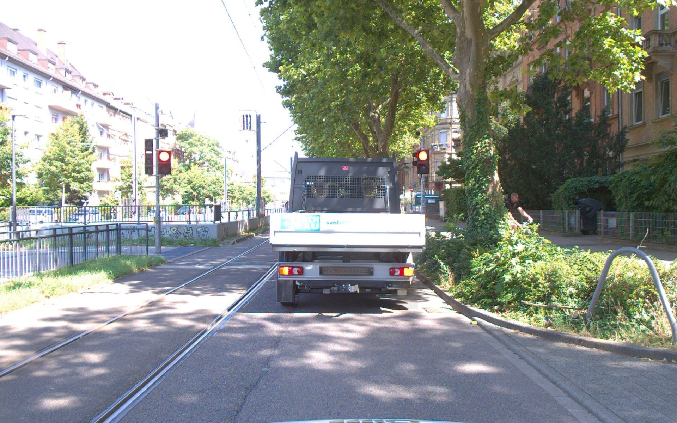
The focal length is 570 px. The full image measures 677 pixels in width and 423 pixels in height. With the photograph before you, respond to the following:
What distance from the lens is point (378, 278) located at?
8.02 m

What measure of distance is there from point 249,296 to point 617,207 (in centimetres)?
1474

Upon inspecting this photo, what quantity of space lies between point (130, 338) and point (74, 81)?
245 feet

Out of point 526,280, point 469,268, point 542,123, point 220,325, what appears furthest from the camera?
point 542,123

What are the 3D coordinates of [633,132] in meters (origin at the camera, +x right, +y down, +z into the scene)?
(14.69, -3.67, 28.90)

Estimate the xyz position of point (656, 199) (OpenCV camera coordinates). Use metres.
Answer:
(8.82, -0.23, 16.09)

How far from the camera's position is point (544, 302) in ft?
23.2

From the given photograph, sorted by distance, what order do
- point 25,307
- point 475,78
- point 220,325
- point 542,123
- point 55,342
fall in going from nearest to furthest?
point 55,342
point 220,325
point 25,307
point 475,78
point 542,123

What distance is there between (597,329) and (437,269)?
18.6ft

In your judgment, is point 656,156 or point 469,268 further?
point 656,156

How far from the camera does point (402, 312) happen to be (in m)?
8.20

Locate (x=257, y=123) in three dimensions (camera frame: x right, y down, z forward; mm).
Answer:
(-5561, -5197, 36711)

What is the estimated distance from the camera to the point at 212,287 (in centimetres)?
1064

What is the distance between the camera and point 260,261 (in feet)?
50.7

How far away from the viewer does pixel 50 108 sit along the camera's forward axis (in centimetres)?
6379

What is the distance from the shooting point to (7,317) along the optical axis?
776 cm

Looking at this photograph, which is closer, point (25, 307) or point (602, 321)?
point (602, 321)

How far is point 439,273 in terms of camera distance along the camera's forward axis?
11076 mm

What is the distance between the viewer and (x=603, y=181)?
23.6 meters

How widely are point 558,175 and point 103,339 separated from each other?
25193 mm

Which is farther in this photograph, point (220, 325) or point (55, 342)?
point (220, 325)

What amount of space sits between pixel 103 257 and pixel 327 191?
23.1 ft

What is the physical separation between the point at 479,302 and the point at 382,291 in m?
1.48
